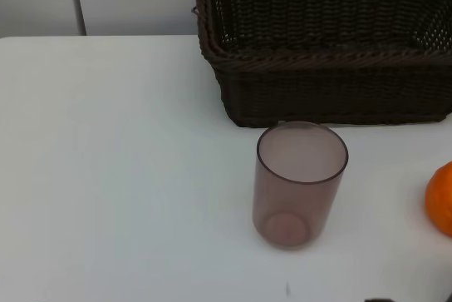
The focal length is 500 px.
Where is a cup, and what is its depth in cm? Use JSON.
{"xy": [297, 185], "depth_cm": 36.4}
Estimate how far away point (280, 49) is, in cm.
62.5
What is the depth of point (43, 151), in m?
0.516
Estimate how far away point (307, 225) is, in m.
0.405
